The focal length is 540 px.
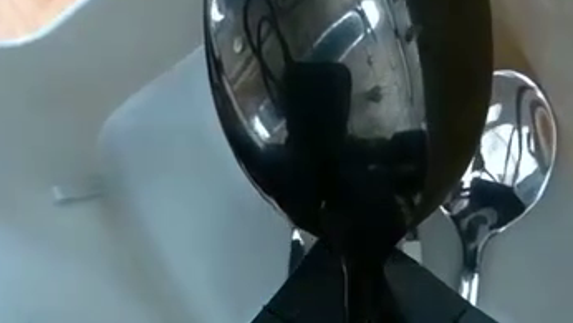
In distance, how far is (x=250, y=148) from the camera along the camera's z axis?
0.09 meters

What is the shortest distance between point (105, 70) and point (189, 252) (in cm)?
6.3

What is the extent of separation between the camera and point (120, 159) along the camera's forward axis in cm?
17.6

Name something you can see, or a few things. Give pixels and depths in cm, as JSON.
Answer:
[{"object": "spoon", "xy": [317, 57], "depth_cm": 8.5}]

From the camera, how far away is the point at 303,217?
90 mm

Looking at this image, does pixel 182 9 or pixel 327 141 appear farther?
pixel 182 9

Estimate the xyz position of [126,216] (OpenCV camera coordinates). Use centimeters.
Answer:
(-5.2, 1.8, 17.6)

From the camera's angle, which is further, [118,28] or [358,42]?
[118,28]

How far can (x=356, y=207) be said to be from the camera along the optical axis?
0.09m

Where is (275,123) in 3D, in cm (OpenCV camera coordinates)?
(-0.2, -0.6, 8.9)

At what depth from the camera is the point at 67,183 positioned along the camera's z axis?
0.17 m

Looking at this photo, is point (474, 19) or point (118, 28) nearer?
point (474, 19)

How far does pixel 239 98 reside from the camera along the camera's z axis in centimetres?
9.2

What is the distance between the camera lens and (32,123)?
0.534ft

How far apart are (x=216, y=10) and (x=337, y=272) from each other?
0.160ft

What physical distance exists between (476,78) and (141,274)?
12.5 centimetres

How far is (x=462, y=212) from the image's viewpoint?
0.451 ft

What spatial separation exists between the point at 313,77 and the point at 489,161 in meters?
0.07
